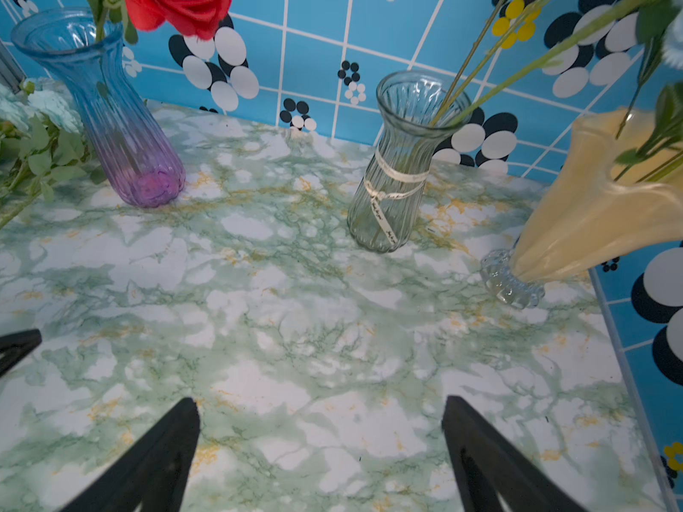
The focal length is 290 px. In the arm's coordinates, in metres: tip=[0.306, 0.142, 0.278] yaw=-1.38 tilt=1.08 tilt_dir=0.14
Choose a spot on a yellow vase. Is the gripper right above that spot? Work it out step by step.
Yellow vase: pixel (597, 213)
Where the gripper would land: (292, 449)
Gap right in the image ≈ 0.266 m
Gap up in the image ≈ 0.165 m
Image right, in the arm's axes = (cos(yaw), sin(yaw)) = (cos(-1.38), sin(-1.38)) = (0.190, -0.982)
Image up, in the arm's axes = (-sin(yaw), cos(yaw)) = (0.982, 0.190)
Move = gap right · image right + gap up · image up = 0.266 · (0.190, -0.982) + 0.165 · (0.982, 0.190) = (0.213, -0.230) m
New position = tip + move = (0.306, 0.142) + (0.213, -0.230) = (0.519, -0.088) m
Distance to move = √(0.213² + (-0.230)²) = 0.313 m
Lined up (within 0.02 m)? 0.313 ≥ 0.02, so no
